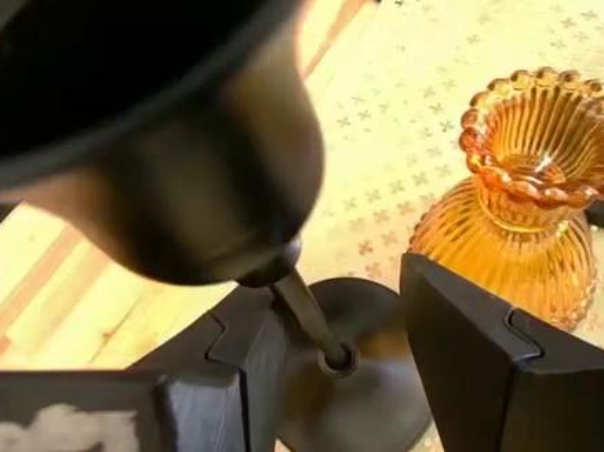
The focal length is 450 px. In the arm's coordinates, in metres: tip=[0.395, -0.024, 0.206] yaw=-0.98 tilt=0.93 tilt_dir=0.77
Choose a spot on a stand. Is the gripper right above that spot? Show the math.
Stand: pixel (356, 403)
Spot straight below the gripper: (382, 340)
Gap right in the image ≈ -0.010 m
Gap up in the image ≈ -0.021 m
Image right, in the arm's axes = (cos(yaw), sin(yaw)) = (cos(-0.98), sin(-0.98)) = (0.557, -0.830)
Image up, in the arm's axes = (-sin(yaw), cos(yaw)) = (0.830, 0.557)
Move = gap right × image right + gap up × image up = -0.010 × (0.557, -0.830) + (-0.021) × (0.830, 0.557) = (-0.023, -0.003) m
Target = tip + move = (0.395, -0.024) + (-0.023, -0.003) = (0.372, -0.027) m
Distance to move = √((-0.023)² + (-0.003)²) = 0.023 m
Lined up (within 0.02 m)? 0.023 ≥ 0.02, so no
